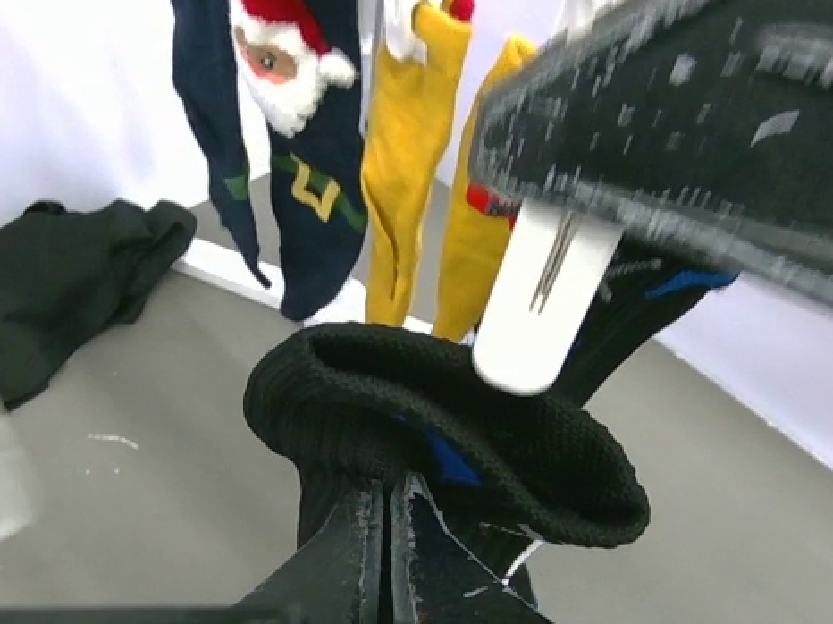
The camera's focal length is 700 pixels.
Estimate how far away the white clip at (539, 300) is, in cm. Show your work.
Actual size ≈ 1.5 cm
Opposite edges: (493, 284), (584, 316)
Apparent size = √((584 − 493)² + (316 − 284)²) = 96 px
Distance from the camera = focal length × actual size ÷ apparent size = 700 × 1.5 ÷ 96 = 10.9 cm
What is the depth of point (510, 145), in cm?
9.2
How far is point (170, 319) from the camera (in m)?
0.61
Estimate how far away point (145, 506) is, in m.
0.51
